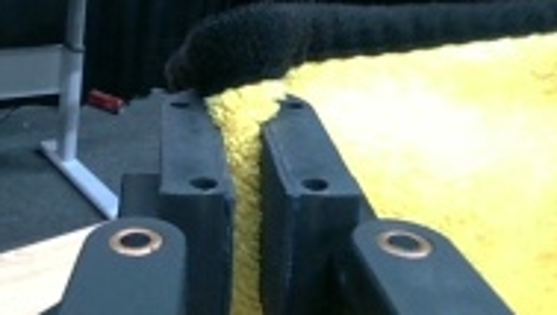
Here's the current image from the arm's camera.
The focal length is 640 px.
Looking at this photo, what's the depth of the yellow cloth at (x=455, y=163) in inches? about 5.8 inches
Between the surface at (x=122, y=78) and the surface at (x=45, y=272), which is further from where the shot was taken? the surface at (x=122, y=78)
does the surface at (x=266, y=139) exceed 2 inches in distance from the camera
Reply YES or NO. YES
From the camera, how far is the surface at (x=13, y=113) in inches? about 83.8 inches
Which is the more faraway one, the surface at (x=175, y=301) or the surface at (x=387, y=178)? the surface at (x=387, y=178)
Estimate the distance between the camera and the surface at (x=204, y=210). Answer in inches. about 3.1 inches
